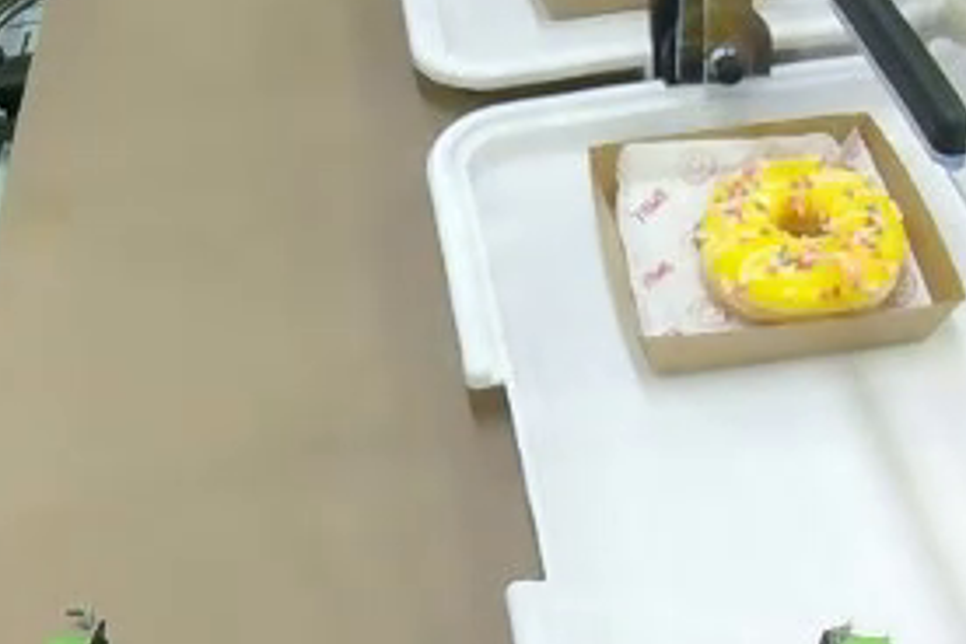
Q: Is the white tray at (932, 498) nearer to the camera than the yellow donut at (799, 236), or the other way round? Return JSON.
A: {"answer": "white tray"}
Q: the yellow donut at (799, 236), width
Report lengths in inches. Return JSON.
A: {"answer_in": 3.6}
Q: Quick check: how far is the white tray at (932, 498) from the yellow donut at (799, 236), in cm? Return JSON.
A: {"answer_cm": 13.5}
